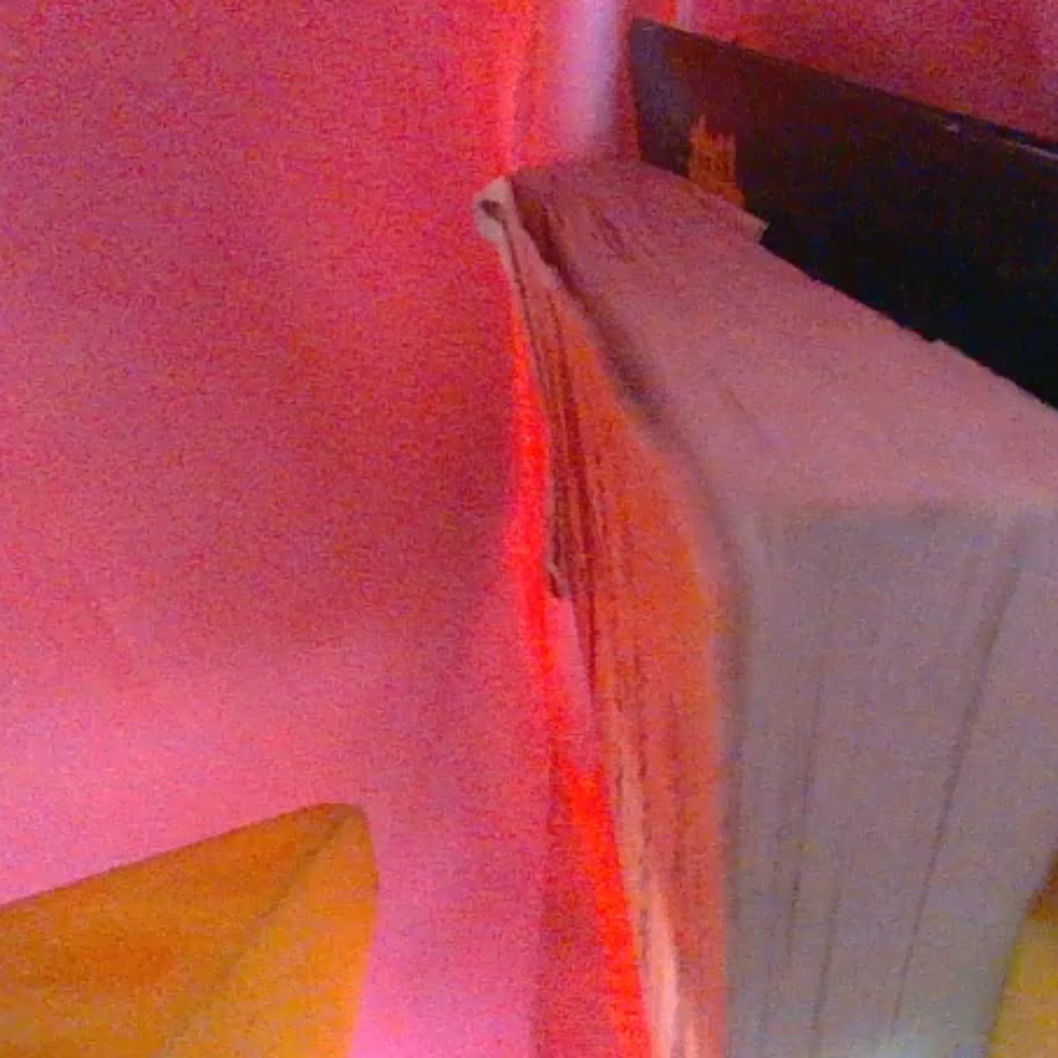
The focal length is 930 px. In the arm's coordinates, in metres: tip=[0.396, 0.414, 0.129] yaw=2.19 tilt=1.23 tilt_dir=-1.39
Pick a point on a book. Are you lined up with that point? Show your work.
Book: pixel (876, 592)
Spot straight below the gripper: (634, 847)
Error right in the image ≈ 0.039 m
Error up in the image ≈ 0.031 m
Image right, in the arm's axes = (cos(yaw), sin(yaw)) = (cos(2.19), sin(2.19)) = (-0.580, 0.814)
Image up, in the arm's axes = (-sin(yaw), cos(yaw)) = (-0.814, -0.580)
Move = error right * image right + error up * image up = 0.039 * (-0.580, 0.814) + 0.031 * (-0.814, -0.580) = (-0.048, 0.014) m
New position = tip + move = (0.396, 0.414) + (-0.048, 0.014) = (0.348, 0.428) m
Length of the move = sqrt((-0.048)^2 + 0.014^2) = 0.050 m
Lined up (within 0.02 m)? 0.050 >= 0.02, so no
